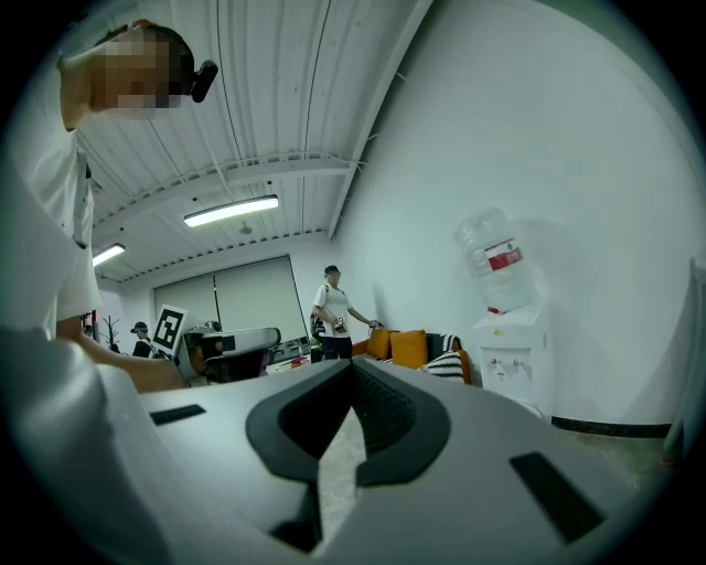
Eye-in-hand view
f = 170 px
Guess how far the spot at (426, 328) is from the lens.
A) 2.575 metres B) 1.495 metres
B) 1.495 metres

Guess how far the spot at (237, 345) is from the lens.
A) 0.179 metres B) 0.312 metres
A) 0.179 metres

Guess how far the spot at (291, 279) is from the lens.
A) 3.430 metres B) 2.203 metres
A) 3.430 metres

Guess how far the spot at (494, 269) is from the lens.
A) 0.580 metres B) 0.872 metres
A) 0.580 metres

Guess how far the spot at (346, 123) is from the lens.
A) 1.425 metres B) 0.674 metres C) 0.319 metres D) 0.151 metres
A) 1.425 metres

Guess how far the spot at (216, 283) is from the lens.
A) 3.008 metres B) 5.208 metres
A) 3.008 metres

